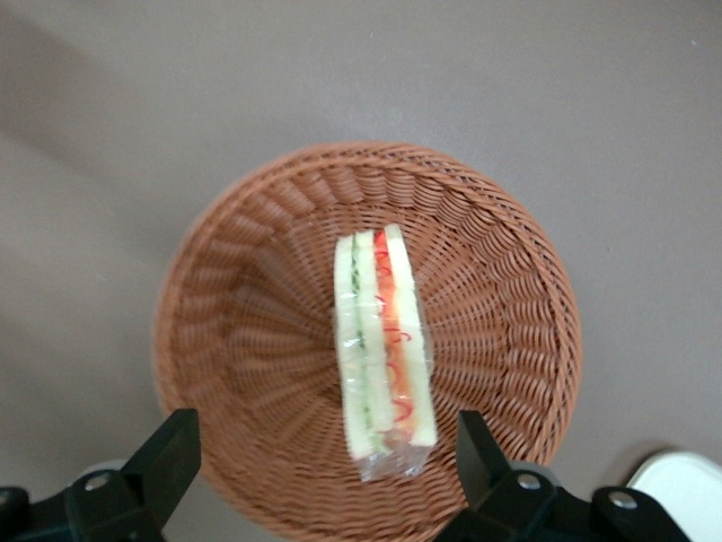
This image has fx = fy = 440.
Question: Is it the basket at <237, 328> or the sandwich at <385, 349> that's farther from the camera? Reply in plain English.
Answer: The basket is farther.

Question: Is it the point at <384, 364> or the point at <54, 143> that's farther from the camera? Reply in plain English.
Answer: The point at <54, 143> is farther.

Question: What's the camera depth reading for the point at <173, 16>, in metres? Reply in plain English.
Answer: Around 0.328 m.

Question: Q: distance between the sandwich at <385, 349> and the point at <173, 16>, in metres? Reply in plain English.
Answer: About 0.295 m apart.

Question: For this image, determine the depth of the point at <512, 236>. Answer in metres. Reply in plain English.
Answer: It's roughly 0.286 m from the lens.

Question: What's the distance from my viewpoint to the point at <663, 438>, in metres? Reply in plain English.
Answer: Somewhere near 0.354 m.

